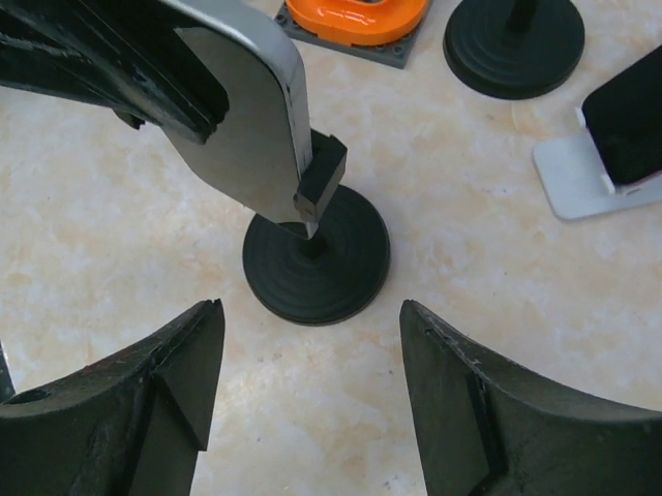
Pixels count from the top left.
[request] Say which is nearer to the lens: pixel (592, 316) or pixel (340, 24).
[reply] Pixel (592, 316).
[request] Report the depth value at pixel (348, 377). Measure in mm. A rough figure will do. Write numbers in words.
[reply] Three hundred twenty-one millimetres.
[request] Tell me how far into the scene pixel (544, 31) sits, measured from the camera. Measure in mm. A rough figure will do. Write numbers in words.
[reply] Three hundred seventy millimetres.
